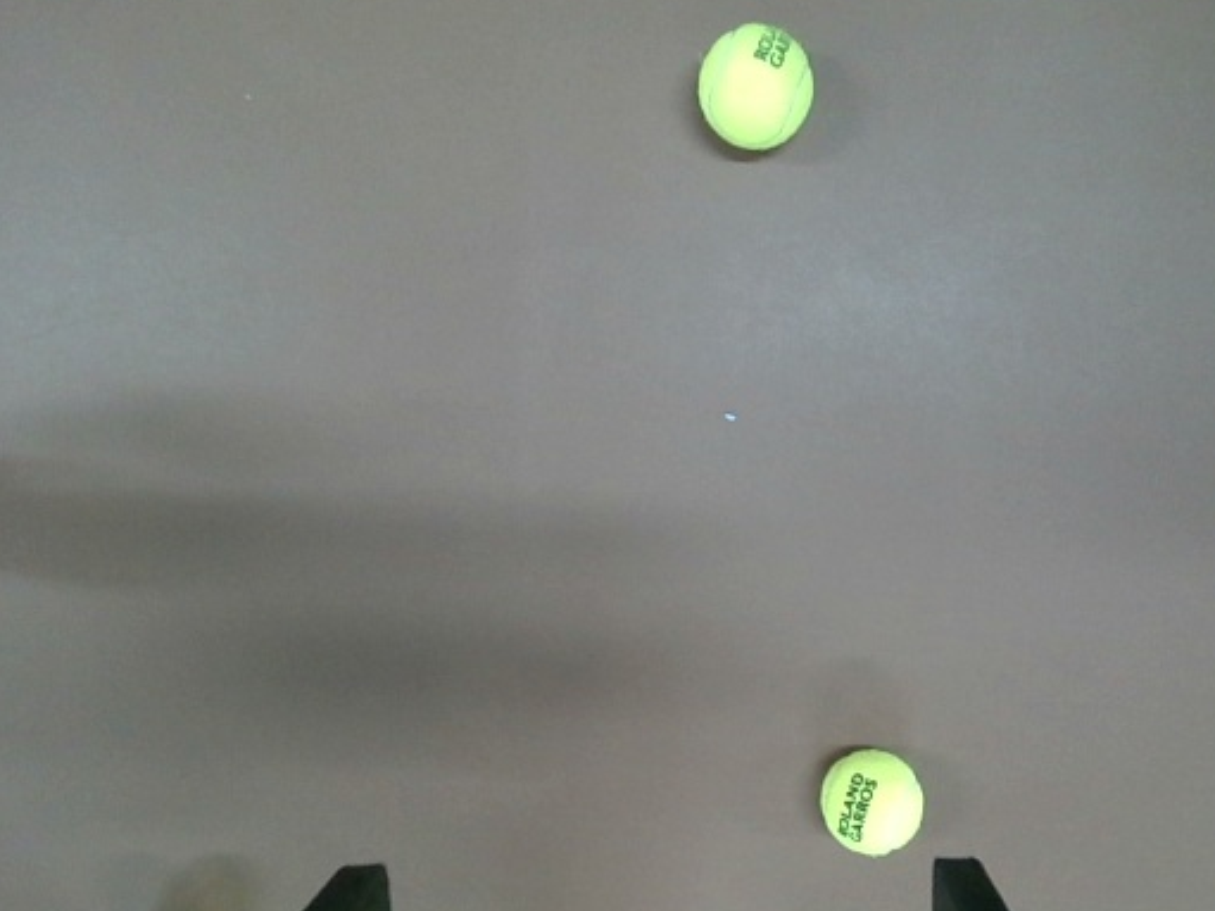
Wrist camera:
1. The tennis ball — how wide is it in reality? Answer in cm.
6.9
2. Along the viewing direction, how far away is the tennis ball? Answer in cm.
59.8
